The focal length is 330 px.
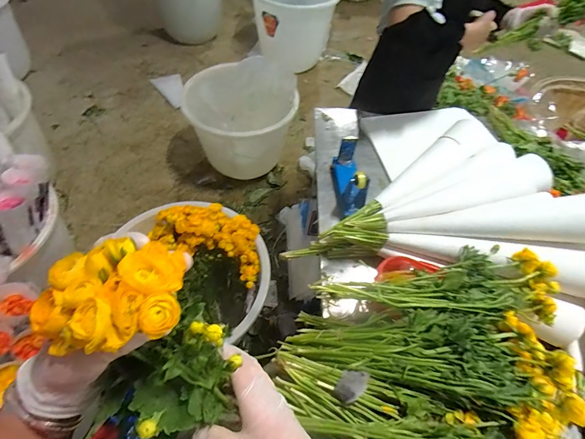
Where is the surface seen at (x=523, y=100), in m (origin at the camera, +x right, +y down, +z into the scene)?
(1.077, -0.553, 1.533)

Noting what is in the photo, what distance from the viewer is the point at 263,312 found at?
1.491 meters

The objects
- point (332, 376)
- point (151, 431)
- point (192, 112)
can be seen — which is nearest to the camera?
point (151, 431)

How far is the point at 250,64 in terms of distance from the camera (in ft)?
5.631

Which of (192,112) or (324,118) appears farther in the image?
(192,112)

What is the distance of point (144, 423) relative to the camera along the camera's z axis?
0.253 metres

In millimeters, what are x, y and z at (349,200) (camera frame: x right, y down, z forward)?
(145, -49, 837)

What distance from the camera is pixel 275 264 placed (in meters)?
1.617

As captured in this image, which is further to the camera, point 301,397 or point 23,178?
point 23,178

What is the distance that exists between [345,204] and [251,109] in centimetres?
125.7

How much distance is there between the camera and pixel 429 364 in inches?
22.13

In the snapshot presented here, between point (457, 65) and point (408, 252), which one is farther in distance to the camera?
point (457, 65)

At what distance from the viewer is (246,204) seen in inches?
72.57

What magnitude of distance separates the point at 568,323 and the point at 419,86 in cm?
75.3

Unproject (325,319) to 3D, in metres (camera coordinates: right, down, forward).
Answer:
(0.072, 0.216, 0.714)

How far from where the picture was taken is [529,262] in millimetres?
629

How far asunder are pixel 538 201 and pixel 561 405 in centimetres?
40.0

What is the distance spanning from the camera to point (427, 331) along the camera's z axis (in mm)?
589

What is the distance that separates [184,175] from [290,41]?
1.214 m

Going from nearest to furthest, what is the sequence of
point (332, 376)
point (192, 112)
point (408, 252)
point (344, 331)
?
point (332, 376)
point (344, 331)
point (408, 252)
point (192, 112)

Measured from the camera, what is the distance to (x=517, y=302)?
604 mm

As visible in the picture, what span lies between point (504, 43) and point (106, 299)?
47.62 inches

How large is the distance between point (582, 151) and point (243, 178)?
1472 millimetres
